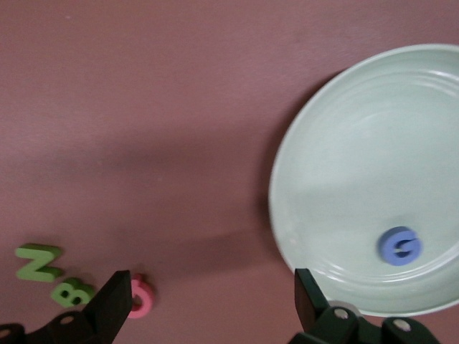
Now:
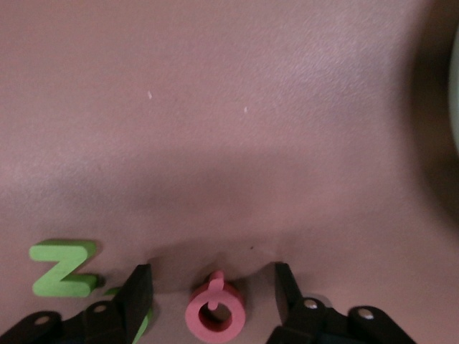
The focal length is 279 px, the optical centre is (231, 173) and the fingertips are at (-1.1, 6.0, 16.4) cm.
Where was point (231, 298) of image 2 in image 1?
[143, 291]
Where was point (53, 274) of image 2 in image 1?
[30, 266]
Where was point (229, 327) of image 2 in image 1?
[140, 309]
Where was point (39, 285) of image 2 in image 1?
[20, 272]
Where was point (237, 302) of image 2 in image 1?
[147, 294]
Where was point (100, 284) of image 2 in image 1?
[61, 274]
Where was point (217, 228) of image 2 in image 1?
[139, 248]
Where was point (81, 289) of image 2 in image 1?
[48, 277]
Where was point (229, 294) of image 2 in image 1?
[142, 289]
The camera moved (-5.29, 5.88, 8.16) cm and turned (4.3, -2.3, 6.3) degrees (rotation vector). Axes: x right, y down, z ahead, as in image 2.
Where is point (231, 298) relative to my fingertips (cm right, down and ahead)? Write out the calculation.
Match in image 1: (143, 291)
Lens distortion: small
With the camera's turn undone = (143, 291) rotated by (-4.3, 2.3, -6.3) degrees = (167, 324)
Parallax in x = 167 - 231 = -64 px
Pixels from centre = 167 - 231 = -64 px
Depth = (focal length * move right - pixels from centre * move ahead) / parallax = (279 * (-5.29) - (-64) * 8.16) / (-64) = (-1475.91 - (-522.24)) / (-64) = -953.67 / (-64) = 14.9 cm
Right of the camera = (x - centre x) * depth / focal length = (231 - 231) * 14.9 / 279 = 0.0 cm
Down from the camera = (y - centre y) * depth / focal length = (298 - 173) * 14.9 / 279 = 6.7 cm
Offset = (right, down, depth) - fingertips = (0.0, 6.7, 14.9) - (-1.1, 6.0, 16.4) = (1.1, 0.7, -1.5) cm
Is that point where the fingertips would close? yes
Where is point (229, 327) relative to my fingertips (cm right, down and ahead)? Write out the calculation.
Match in image 1: (140, 309)
Lens distortion: small
With the camera's turn undone = (140, 309) rotated by (-4.3, 2.3, -6.3) degrees = (166, 343)
Parallax in x = 166 - 229 = -63 px
Pixels from centre = 166 - 231 = -65 px
Depth = (focal length * move right - pixels from centre * move ahead) / parallax = (279 * (-5.29) - (-65) * 8.16) / (-63) = (-1475.91 - (-530.4)) / (-63) = -945.51 / (-63) = 15.0 cm
Right of the camera: about -0.1 cm
Down from the camera: about 8.4 cm
Offset = (right, down, depth) - fingertips = (-0.1, 8.4, 15.0) - (-1.1, 6.0, 16.4) = (1.0, 2.4, -1.4) cm
Is that point where the fingertips would close? no
